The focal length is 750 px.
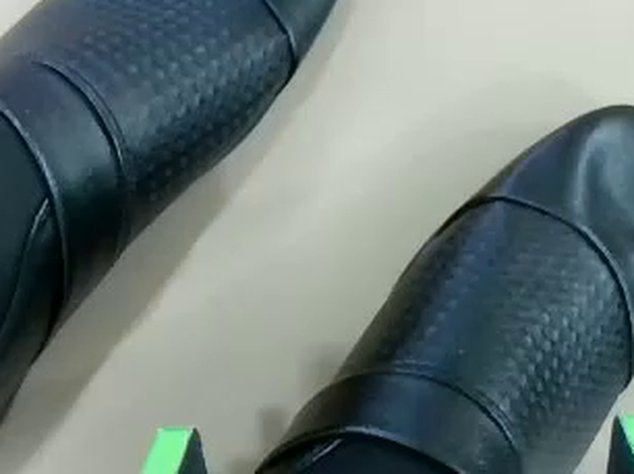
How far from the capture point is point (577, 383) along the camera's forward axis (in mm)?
212

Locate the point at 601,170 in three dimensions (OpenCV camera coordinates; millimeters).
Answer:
(95, -22, 237)

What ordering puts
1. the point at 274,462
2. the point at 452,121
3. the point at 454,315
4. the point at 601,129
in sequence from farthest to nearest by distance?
the point at 452,121, the point at 601,129, the point at 454,315, the point at 274,462

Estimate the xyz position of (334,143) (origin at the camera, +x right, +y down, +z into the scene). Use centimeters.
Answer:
(0.6, -3.4, 27.1)

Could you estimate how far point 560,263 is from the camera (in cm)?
22.0

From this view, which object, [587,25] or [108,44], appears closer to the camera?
[108,44]

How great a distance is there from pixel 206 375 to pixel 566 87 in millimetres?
174

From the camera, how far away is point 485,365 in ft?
0.640

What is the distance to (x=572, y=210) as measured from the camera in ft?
0.753

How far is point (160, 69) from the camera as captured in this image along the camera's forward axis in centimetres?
20.8

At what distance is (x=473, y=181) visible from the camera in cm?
27.1

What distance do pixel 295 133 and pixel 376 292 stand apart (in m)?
0.064

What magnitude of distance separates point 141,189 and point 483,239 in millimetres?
102

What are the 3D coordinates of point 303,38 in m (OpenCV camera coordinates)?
(-0.005, -0.066, 0.244)

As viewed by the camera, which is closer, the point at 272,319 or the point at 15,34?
the point at 15,34

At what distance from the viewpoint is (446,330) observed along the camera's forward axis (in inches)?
8.00

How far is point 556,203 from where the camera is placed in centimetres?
22.9

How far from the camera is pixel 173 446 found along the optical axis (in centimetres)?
13.0

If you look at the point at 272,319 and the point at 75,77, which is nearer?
the point at 75,77

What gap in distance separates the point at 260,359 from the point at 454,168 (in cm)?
9.8

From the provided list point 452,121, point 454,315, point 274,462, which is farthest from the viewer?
point 452,121

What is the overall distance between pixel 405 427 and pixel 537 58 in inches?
6.58

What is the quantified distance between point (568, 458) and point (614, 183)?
0.093 m
